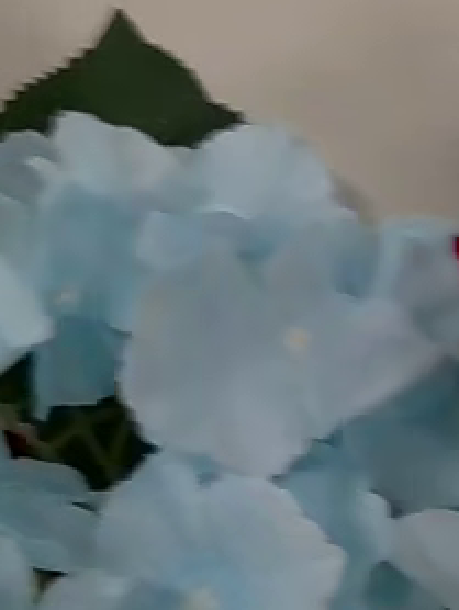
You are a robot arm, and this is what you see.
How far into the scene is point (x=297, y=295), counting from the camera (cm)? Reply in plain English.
From where the picture was taken, point (x=297, y=295) is about 14.9 centimeters away.
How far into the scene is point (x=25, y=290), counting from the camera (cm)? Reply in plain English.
From where the picture was taken, point (x=25, y=290) is about 14.4 centimeters away.
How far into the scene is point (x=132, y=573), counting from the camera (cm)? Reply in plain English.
From where the picture was taken, point (x=132, y=573) is about 13.2 centimeters away.
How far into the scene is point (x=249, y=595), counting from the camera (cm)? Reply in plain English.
From where the picture was taken, point (x=249, y=595) is about 12.6 centimeters away.
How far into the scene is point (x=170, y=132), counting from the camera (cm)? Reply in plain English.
From where the picture was taken, point (x=170, y=132) is about 21.0 centimeters away.
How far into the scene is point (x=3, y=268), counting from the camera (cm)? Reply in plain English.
From where the picture was taken, point (x=3, y=268) is about 14.6 centimeters away.
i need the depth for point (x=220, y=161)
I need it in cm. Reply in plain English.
From the viewpoint of this photo, point (x=220, y=161) is 17.3 centimeters away.
